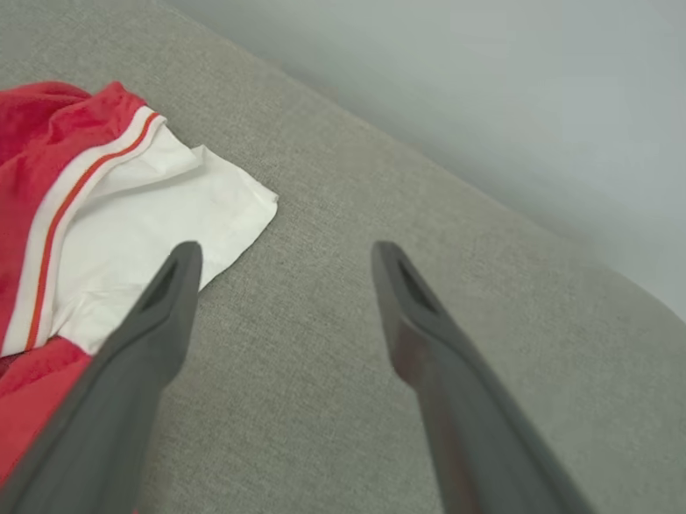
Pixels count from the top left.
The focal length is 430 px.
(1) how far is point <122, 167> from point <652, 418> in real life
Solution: 14.8in
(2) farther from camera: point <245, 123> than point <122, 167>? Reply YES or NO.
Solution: YES
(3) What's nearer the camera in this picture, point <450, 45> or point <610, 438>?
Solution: point <610, 438>
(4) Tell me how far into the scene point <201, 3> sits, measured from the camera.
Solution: 17.4in
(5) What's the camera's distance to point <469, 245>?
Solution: 11.7in
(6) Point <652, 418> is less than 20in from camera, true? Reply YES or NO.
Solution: YES
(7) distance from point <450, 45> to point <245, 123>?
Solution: 8.7in
